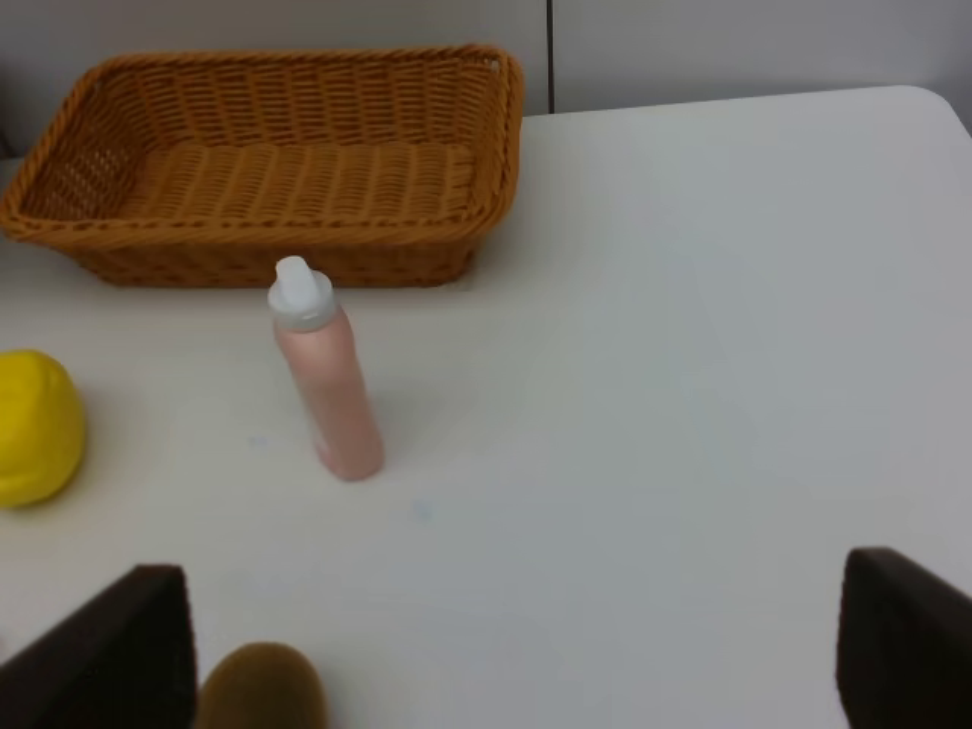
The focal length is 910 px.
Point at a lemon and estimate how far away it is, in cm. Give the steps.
Location: (34, 426)
Opposite edges: (43, 354), (43, 501)
Size in the image = 501 - 354 = 147 px
Actual size ~ 7.3 cm
Distance = focal length * actual size / size in the image = 910 * 7.3 / 147 = 45.2 cm
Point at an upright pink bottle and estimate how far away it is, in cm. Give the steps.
Location: (327, 372)
Opposite edges: (293, 379), (356, 356)
Size in the image = sqrt((356 - 293)**2 + (379 - 356)**2) = 67 px
Actual size ~ 2.9 cm
Distance = focal length * actual size / size in the image = 910 * 2.9 / 67 = 39.4 cm
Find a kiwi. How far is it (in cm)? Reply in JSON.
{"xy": [261, 687], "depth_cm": 35.1}
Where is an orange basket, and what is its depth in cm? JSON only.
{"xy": [61, 228], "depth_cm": 52.7}
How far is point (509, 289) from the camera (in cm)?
54.9
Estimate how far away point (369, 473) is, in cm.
46.2
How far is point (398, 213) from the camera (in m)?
0.609
